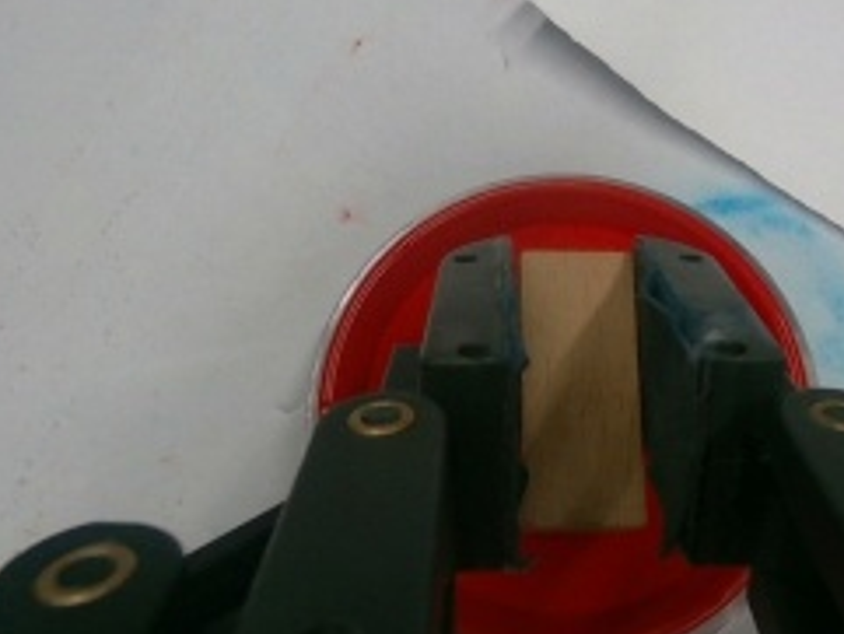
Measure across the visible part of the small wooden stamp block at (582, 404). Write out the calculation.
Physical size ≈ 3.6 cm
Edges: (581, 253), (584, 530)
Apparent size = √((584 - 581)² + (530 - 253)²) = 277 px
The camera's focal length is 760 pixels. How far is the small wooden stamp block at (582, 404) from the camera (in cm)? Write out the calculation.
Distance = focal length × physical size / apparent size = 760 × 3.6 / 277 = 9.9 cm
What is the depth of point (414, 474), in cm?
6.8
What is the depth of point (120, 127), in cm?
14.5
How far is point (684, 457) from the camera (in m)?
0.085
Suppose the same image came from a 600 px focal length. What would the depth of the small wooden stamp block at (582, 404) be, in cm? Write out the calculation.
Distance = focal length × physical size / apparent size = 600 × 3.6 / 277 = 7.8 cm
